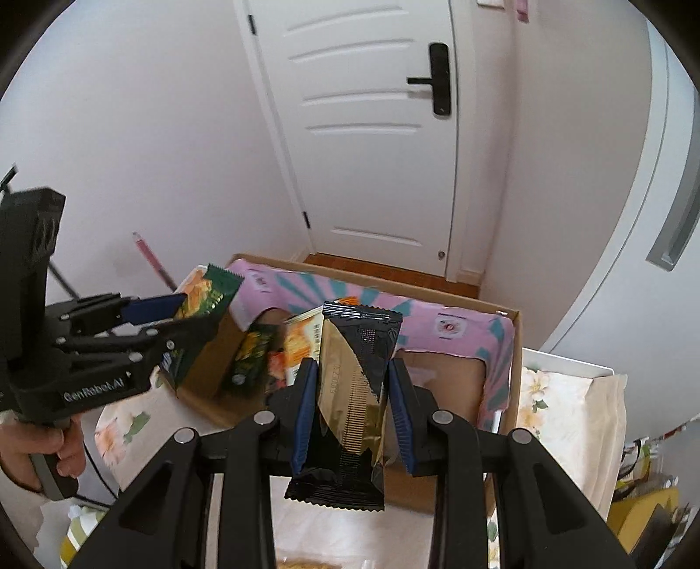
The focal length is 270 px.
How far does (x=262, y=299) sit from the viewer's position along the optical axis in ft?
1.11

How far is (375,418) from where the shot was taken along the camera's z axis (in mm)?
95

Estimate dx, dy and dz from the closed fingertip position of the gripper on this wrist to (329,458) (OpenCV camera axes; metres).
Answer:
(-0.009, 0.023, -0.042)

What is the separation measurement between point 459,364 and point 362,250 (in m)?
1.21

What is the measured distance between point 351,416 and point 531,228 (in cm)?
50.6

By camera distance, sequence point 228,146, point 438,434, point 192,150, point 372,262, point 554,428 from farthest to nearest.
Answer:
point 372,262 > point 228,146 > point 192,150 > point 554,428 > point 438,434

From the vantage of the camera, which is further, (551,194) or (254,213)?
(254,213)

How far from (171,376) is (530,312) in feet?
1.49

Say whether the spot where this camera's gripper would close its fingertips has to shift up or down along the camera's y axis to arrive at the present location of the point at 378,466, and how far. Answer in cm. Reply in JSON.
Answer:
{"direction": "down", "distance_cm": 2.7}

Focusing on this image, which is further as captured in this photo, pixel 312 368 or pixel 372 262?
pixel 372 262

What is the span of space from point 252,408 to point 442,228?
1.07 m

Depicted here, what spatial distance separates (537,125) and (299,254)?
1.35 metres

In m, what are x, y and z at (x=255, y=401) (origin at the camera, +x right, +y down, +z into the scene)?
(-0.108, 0.118, 0.278)

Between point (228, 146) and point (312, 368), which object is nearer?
point (312, 368)

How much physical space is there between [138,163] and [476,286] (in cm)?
151.5

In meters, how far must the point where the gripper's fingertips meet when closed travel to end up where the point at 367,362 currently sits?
0.03

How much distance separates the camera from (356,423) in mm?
94

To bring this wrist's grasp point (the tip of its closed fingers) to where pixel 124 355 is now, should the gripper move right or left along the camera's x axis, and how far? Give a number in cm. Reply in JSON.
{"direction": "left", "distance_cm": 10.2}

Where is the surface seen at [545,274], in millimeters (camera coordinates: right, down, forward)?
(279, -35, 309)

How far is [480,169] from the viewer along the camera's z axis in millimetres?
817

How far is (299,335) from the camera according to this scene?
260mm

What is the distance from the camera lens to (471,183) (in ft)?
2.87

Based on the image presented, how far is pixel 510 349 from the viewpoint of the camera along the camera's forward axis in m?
0.19

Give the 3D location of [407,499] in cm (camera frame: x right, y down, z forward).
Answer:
(3.6, 12.7, 13.2)

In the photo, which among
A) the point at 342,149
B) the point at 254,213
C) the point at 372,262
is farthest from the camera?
the point at 372,262

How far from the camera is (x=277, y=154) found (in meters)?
1.09

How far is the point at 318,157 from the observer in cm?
105.7
